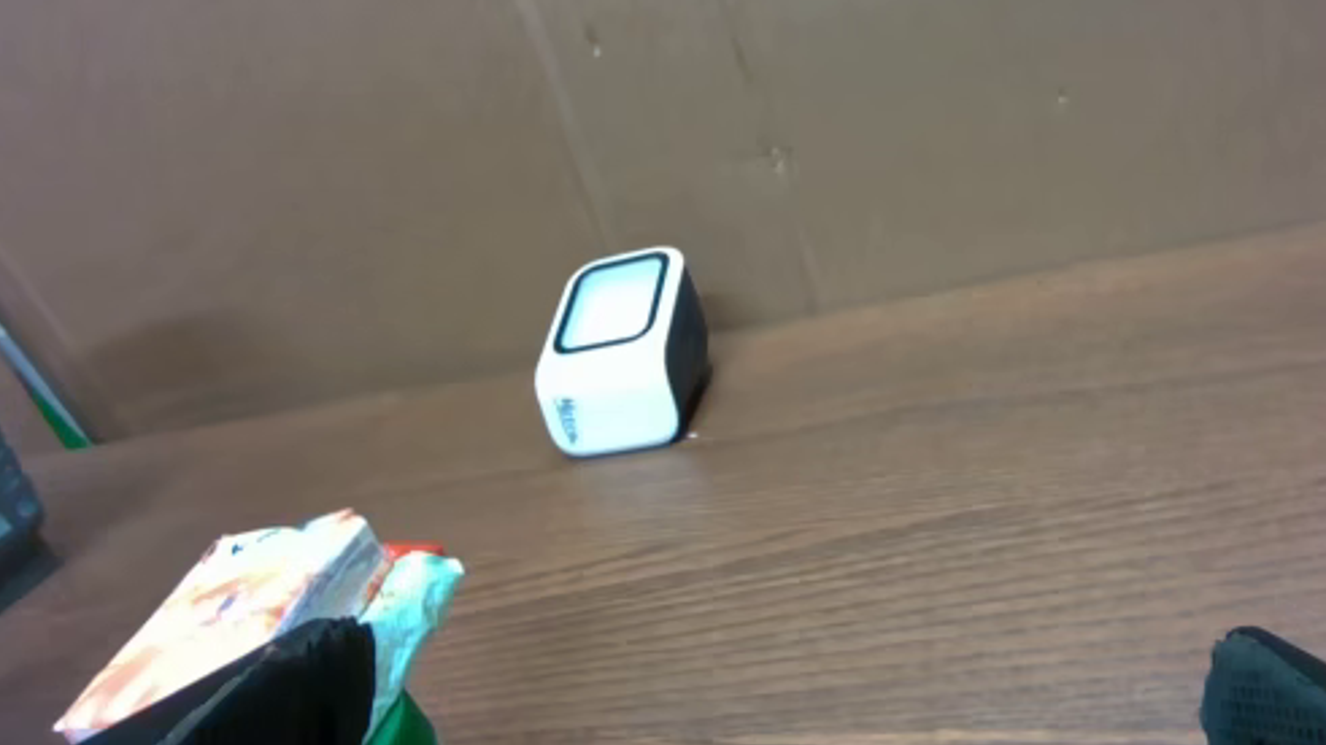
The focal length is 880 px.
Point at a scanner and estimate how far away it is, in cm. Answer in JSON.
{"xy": [619, 352], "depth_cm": 53.1}
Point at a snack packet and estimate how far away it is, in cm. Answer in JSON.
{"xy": [257, 608], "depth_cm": 24.4}
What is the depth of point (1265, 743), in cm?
8.3
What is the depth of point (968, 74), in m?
0.559
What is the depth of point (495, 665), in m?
0.401
